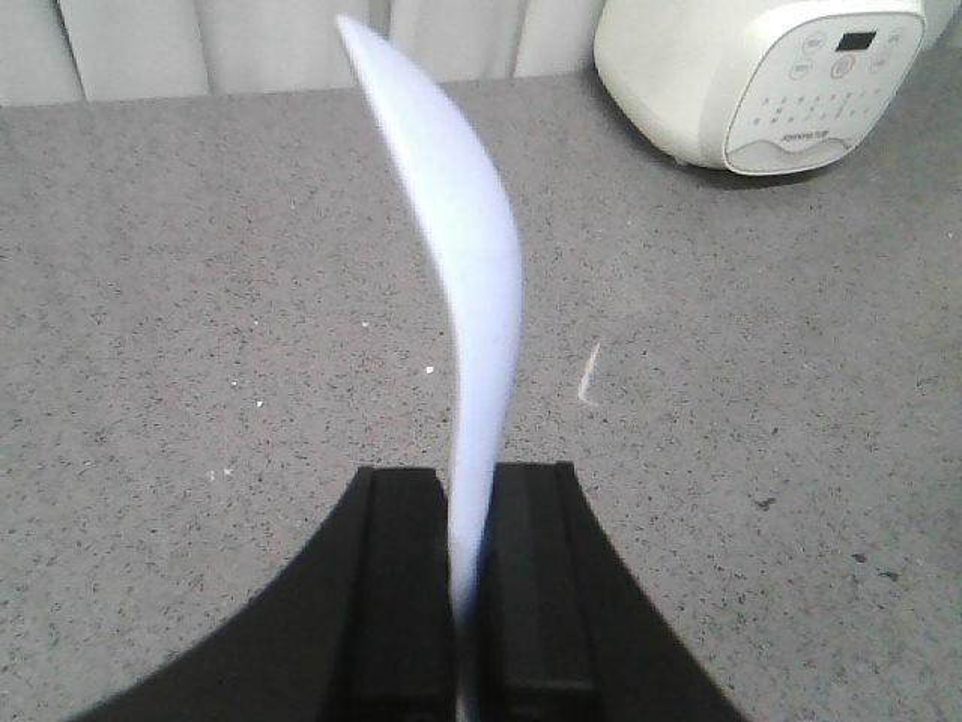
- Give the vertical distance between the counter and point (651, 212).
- Roughly 0.0cm.
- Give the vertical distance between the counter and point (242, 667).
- Roughly 29.1cm.
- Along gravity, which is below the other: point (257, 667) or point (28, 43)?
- Point (28, 43).
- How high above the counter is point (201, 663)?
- Roughly 28.9cm.
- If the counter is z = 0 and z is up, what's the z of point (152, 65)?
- Roughly 2.7cm.
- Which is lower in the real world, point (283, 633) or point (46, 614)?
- Point (46, 614).
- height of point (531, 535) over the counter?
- Roughly 27.7cm.
